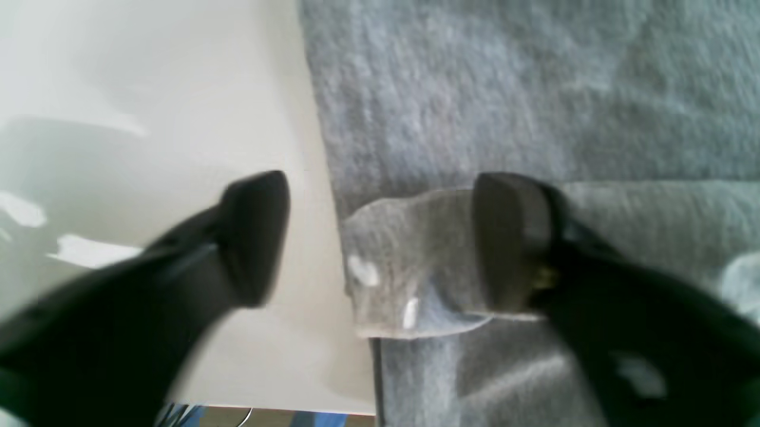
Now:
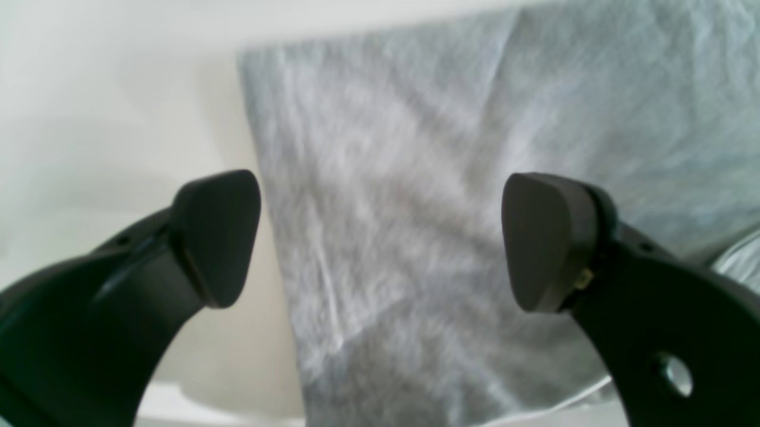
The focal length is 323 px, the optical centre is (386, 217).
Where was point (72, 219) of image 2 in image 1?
[110, 31]
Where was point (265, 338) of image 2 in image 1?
[301, 151]
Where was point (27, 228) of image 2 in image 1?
[77, 48]
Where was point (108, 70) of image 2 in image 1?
out of view
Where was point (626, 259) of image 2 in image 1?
on the gripper
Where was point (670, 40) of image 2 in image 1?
out of view
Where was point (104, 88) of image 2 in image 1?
out of view
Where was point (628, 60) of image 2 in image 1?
out of view
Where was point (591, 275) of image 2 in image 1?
on the gripper
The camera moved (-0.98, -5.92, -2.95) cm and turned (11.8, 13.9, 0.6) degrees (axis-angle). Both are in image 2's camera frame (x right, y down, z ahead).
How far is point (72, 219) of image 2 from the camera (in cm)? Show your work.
Same point in image 1: (110, 31)
Lens distortion: small
Without the rotation = (110, 31) rotated by (-11.8, -13.9, -0.6) degrees = (-22, 77)
Parallax in y = 77 − 219 = -142 px
Pixels from centre = 77 − 217 = -140 px
Depth = (focal length × move down − pixels from centre × move ahead) ÷ parallax = (323 × (-5.92) − (-140) × (-2.95)) ÷ (-142) = (-1912.16 − 413) ÷ (-142) = -2325.16 ÷ (-142) = 16.4 cm
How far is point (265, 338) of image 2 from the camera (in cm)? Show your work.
Same point in image 1: (301, 151)
Lens distortion: small
Without the rotation = (301, 151) rotated by (-11.8, -13.9, -0.6) degrees = (212, 217)
Parallax in y = 217 − 338 = -121 px
Pixels from centre = 217 − 217 = 0 px
Depth = (focal length × move down − pixels from centre × move ahead) ÷ parallax = (323 × (-5.92) − 0 × (-2.95)) ÷ (-121) = (-1912.16 − 0) ÷ (-121) = -1912.16 ÷ (-121) = 15.8 cm
